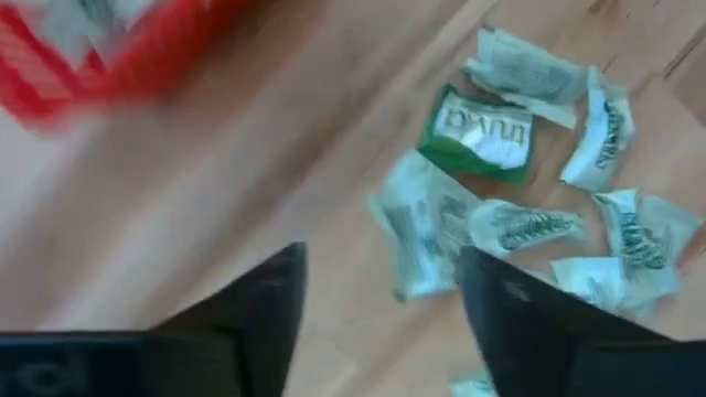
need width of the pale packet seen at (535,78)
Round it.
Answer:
Maybe 3 centimeters.
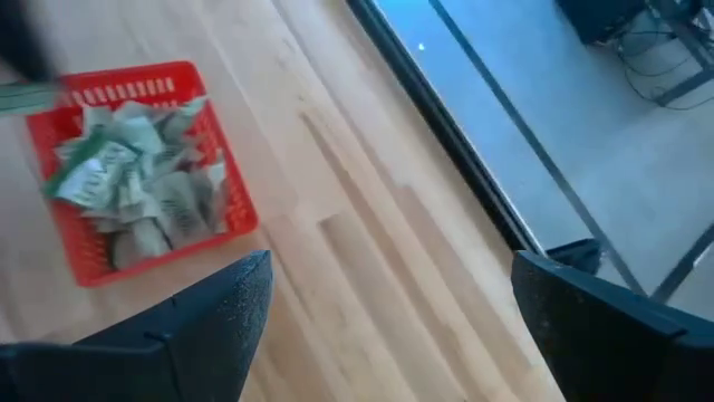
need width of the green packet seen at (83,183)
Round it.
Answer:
Maybe 5 centimeters.
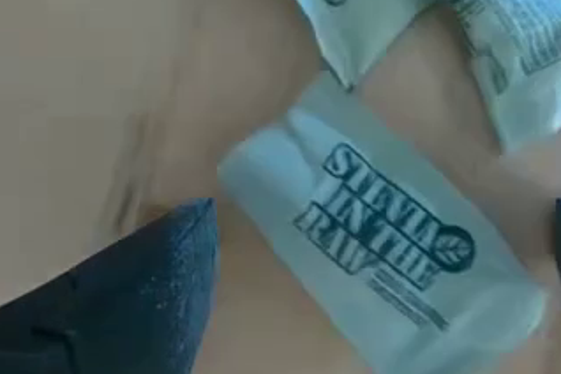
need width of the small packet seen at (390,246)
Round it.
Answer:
Maybe 3 centimeters.
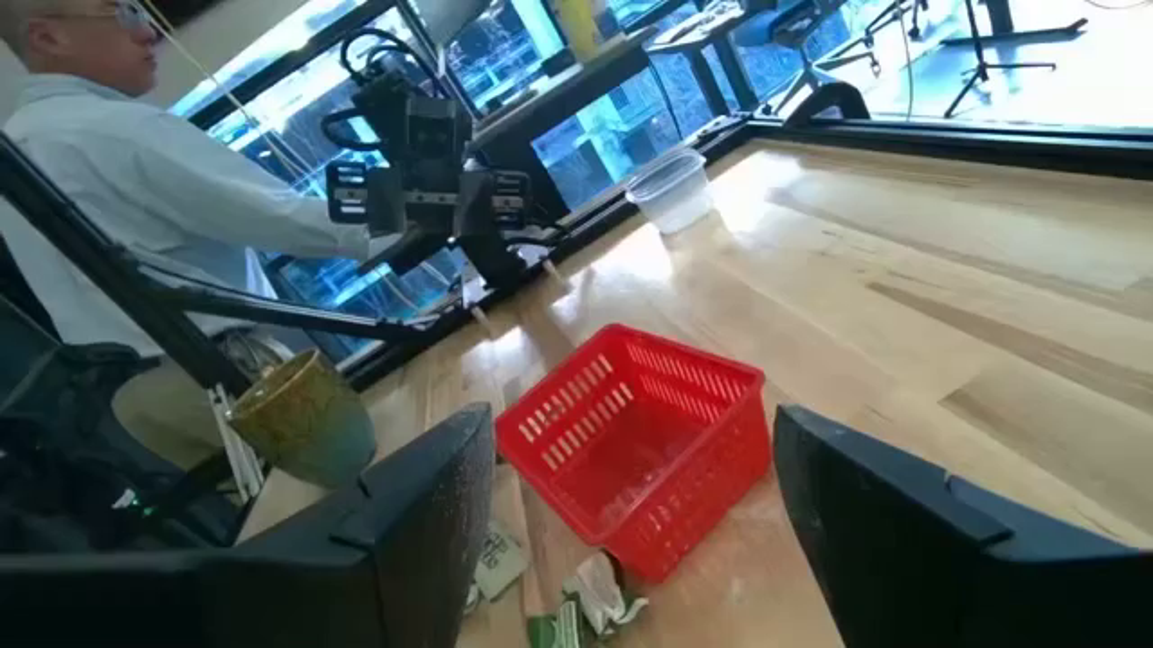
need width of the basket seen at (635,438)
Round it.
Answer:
Maybe 11 centimeters.
